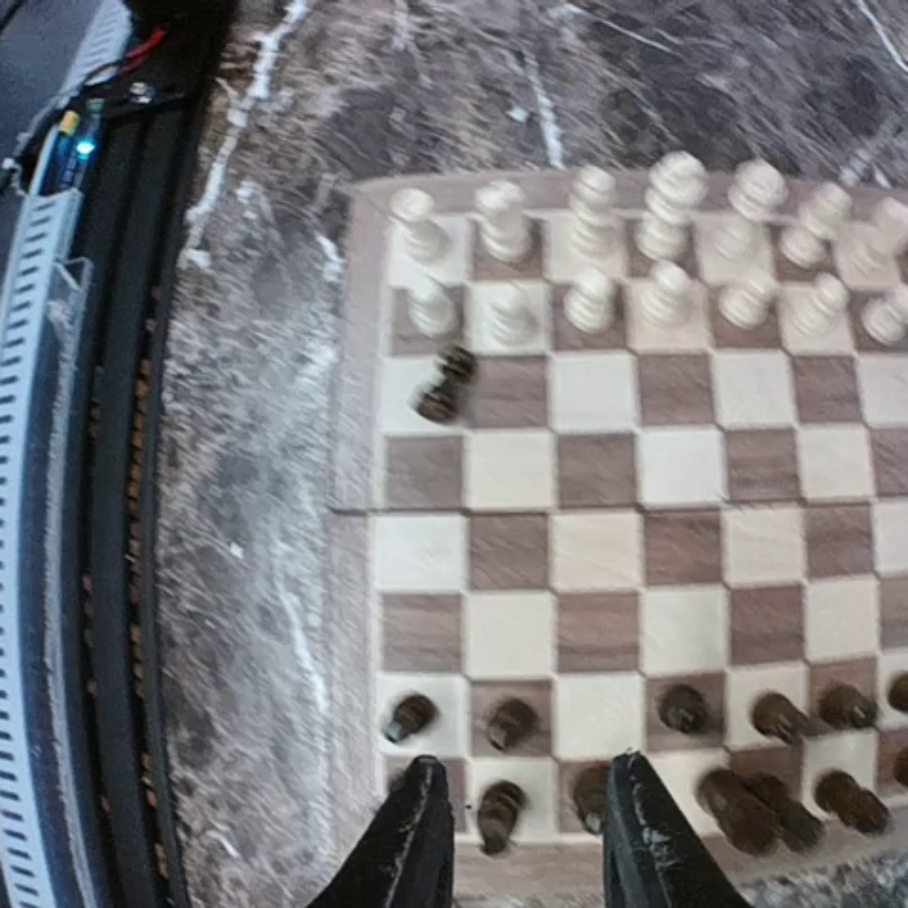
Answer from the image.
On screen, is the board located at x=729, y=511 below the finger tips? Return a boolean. False.
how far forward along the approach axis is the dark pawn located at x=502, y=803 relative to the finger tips 6.8 cm from the fingertips.
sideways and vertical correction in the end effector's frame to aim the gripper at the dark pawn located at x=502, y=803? The gripper should go 0.9 cm left and 10.7 cm down.
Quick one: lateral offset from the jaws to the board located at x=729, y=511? 7.1 cm right, more or less.
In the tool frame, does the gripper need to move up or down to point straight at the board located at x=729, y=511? In the tool frame, pointing straight at the board located at x=729, y=511 requires the gripper to move down.
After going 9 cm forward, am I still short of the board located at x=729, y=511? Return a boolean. true
